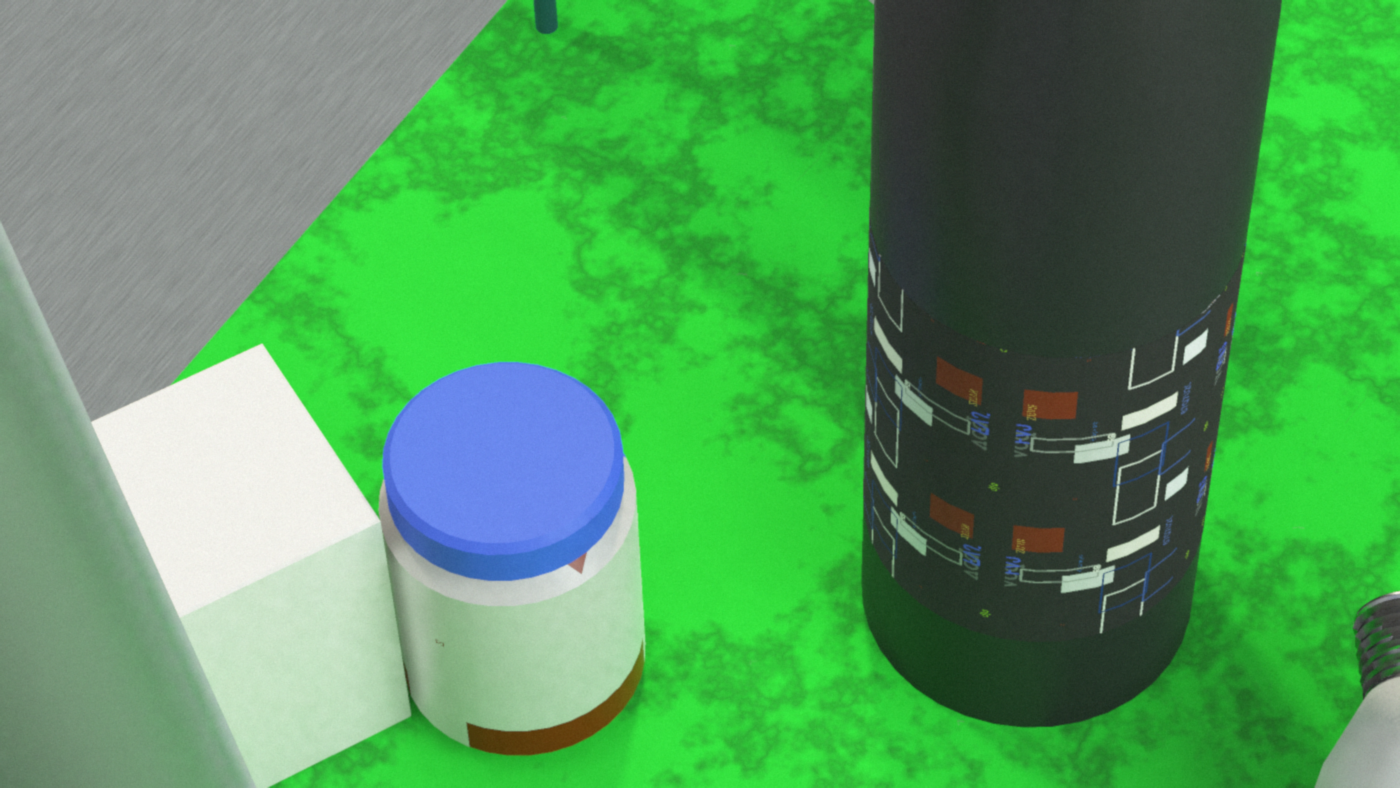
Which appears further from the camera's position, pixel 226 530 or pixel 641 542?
pixel 641 542

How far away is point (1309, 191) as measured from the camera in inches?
41.36

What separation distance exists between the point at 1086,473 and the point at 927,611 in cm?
8.1

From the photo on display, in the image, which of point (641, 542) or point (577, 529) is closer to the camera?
point (577, 529)

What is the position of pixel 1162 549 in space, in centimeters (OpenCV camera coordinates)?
(11.4, 3.8, 89.6)

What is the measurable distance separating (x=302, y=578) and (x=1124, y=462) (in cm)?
20.0

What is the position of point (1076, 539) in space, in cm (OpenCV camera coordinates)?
(9.1, 3.5, 87.5)

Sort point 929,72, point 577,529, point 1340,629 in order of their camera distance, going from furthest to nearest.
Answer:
point 1340,629 > point 577,529 > point 929,72

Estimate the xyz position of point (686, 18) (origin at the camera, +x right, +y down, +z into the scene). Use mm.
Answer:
(-4, -114, 1098)

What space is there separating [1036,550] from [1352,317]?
0.186 meters

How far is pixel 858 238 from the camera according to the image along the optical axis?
104.4 cm

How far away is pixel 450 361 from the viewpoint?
1.019 meters

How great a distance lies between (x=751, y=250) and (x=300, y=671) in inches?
8.27

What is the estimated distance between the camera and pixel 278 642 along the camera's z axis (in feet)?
2.922

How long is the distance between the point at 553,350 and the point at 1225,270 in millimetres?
255

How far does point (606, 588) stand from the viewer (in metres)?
0.893

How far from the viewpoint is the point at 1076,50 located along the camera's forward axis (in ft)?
2.461

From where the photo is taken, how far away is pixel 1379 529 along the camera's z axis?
977 millimetres

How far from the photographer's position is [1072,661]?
3.011 feet

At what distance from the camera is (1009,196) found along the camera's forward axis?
779 mm

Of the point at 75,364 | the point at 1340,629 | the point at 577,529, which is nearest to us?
the point at 577,529

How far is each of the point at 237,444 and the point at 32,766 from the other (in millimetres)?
359
